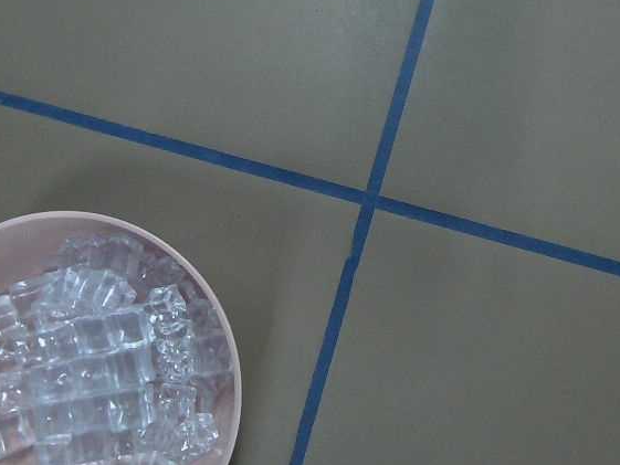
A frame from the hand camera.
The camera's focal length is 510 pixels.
Depth reading at the surface at (65,187)? In centimeters, please.
=> It's about 38.3 centimetres away.
From this vantage point, how far off is the surface at (43,294)? In centimeters, please.
=> Looks like 32.0 centimetres.
Q: distance between the surface at (43,294) and the surface at (65,187)? In centimeters, please.
=> About 9.8 centimetres apart.
Checking: how far is the surface at (140,277) from my camera right now? In centimeters, please.
=> Estimated at 32.5 centimetres.
The surface at (265,405) is less than 20 centimetres from camera, true?
=> No
How far is the surface at (265,405) located from the surface at (23,452)? In centimeters, please.
=> Around 16.2 centimetres, point to point.
Guess how far the surface at (471,17) is from the lens. In centimeters, please.
=> Estimated at 37.8 centimetres.
